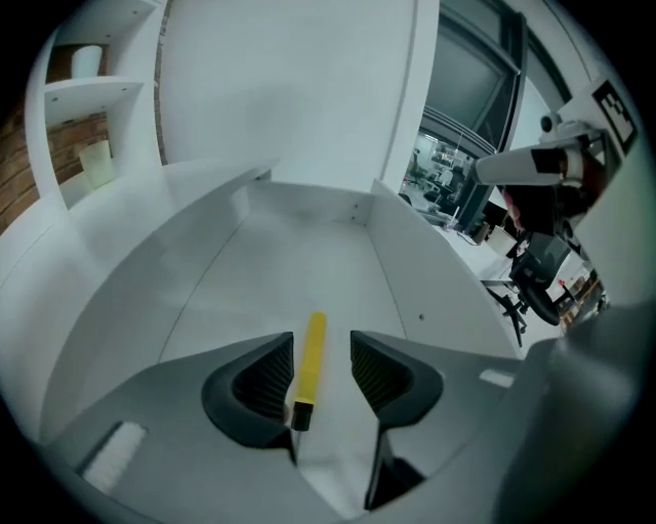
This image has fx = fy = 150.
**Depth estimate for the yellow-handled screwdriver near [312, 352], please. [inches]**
Roughly 5.6 inches.

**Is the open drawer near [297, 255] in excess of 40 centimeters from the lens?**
No

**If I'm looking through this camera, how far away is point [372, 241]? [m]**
I'd say 0.325 meters.

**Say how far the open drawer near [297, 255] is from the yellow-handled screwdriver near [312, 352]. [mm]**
Straight line: 162 millimeters.

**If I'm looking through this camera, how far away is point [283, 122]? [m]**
It's roughly 0.459 meters from the lens.

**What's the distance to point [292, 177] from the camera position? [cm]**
That's 61.0 centimeters.

